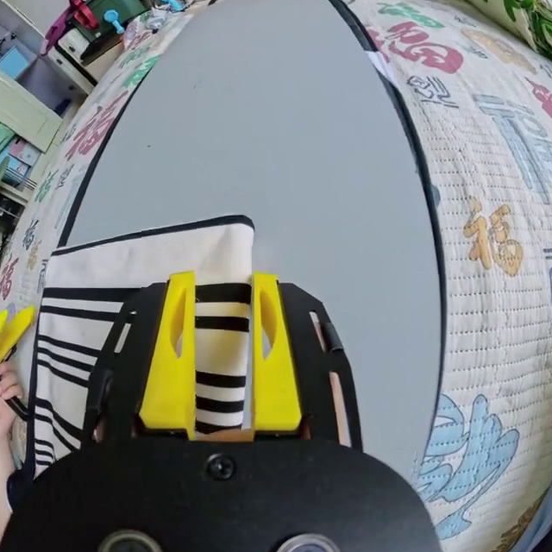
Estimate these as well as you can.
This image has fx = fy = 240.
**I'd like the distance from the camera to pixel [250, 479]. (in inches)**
1.6 inches

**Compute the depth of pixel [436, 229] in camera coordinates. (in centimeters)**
20.2 centimeters

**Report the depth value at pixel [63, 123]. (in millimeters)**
1871 millimeters

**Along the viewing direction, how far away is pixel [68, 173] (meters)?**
0.486 meters

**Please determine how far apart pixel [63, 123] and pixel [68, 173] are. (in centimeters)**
287.2 centimeters

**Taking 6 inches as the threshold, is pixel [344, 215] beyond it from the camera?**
yes

